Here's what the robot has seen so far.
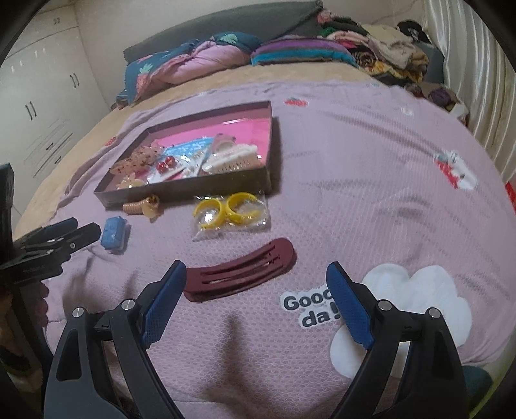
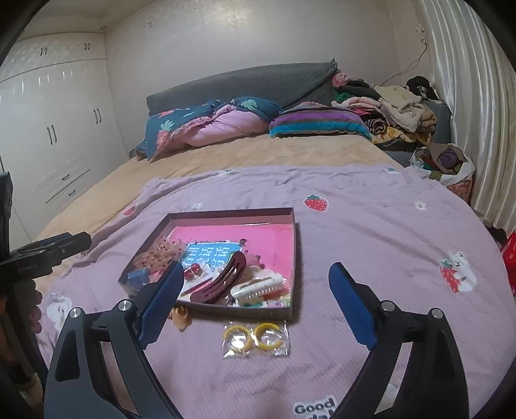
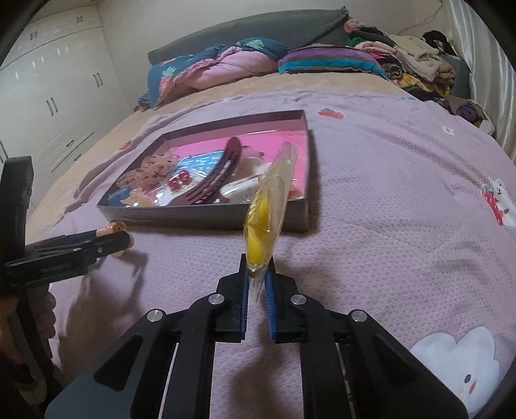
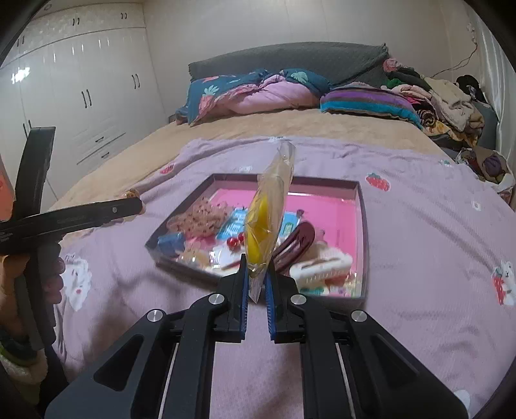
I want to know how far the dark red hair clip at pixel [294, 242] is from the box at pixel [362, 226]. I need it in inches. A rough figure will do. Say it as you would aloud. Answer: Four inches
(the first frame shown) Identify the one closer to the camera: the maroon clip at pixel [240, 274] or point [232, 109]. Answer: The maroon clip at pixel [240, 274]
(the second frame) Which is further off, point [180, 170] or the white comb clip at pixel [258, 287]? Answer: Point [180, 170]
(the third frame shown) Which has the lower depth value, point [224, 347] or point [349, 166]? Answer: Point [224, 347]
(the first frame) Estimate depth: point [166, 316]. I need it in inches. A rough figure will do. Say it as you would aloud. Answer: Three inches
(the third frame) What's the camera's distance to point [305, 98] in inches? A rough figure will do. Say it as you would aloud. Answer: Eighteen inches
